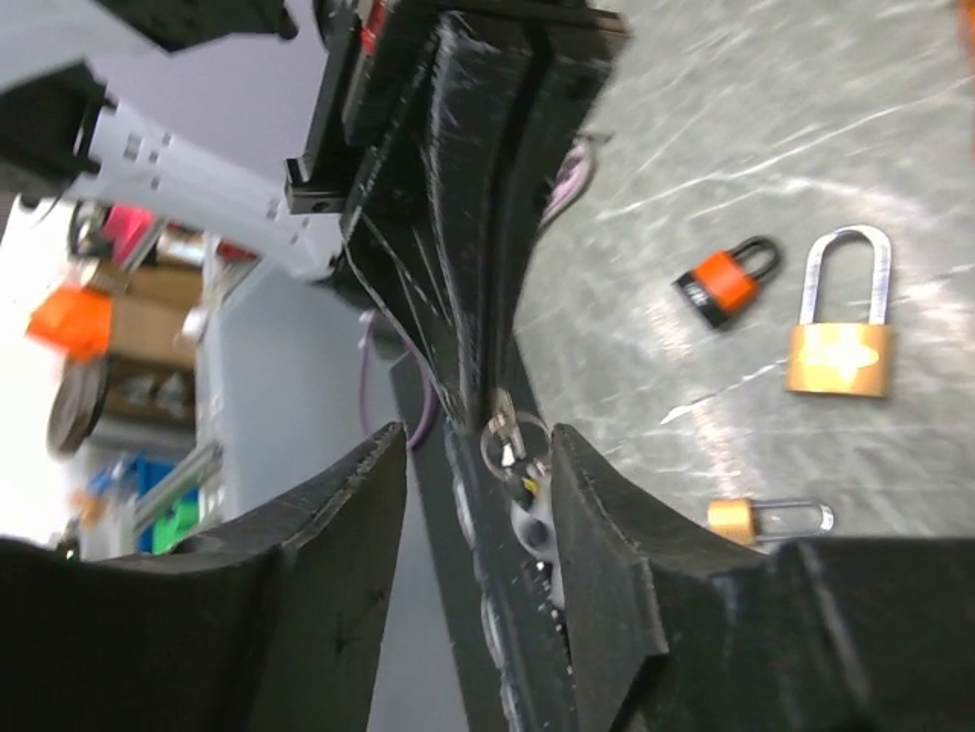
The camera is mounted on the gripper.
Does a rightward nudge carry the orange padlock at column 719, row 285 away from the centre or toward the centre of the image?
away from the centre
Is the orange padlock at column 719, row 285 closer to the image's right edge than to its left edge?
yes
